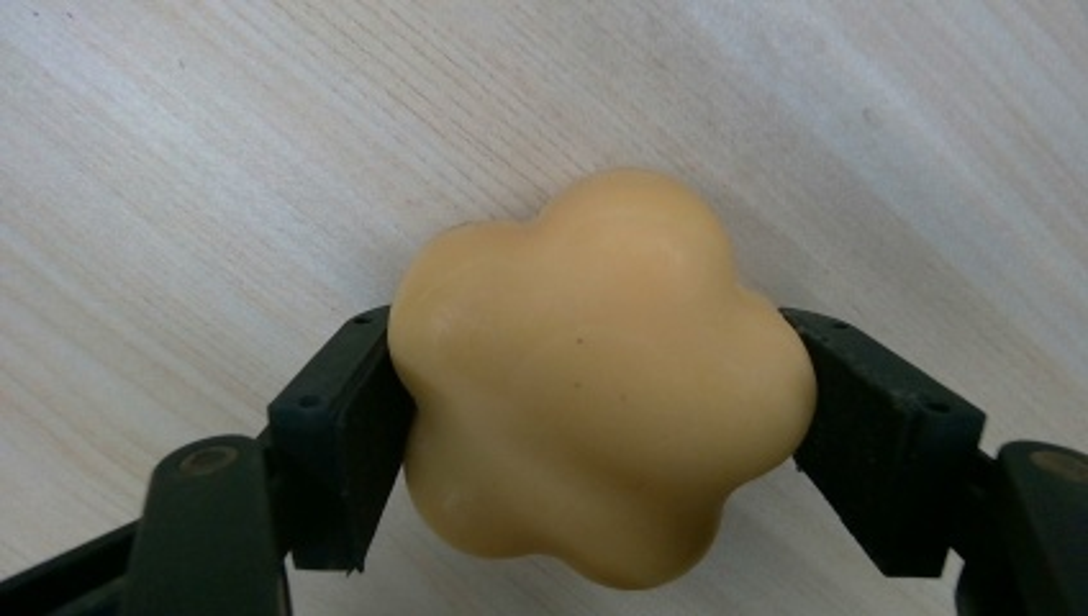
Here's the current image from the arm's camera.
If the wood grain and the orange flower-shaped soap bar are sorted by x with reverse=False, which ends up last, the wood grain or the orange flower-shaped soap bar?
the orange flower-shaped soap bar
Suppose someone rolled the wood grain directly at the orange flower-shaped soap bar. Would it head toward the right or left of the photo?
right
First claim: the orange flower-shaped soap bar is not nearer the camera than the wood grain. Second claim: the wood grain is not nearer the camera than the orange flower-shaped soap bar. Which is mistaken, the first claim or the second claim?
the first claim
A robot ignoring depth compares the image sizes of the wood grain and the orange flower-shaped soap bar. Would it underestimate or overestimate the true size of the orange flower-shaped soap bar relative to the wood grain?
overestimate
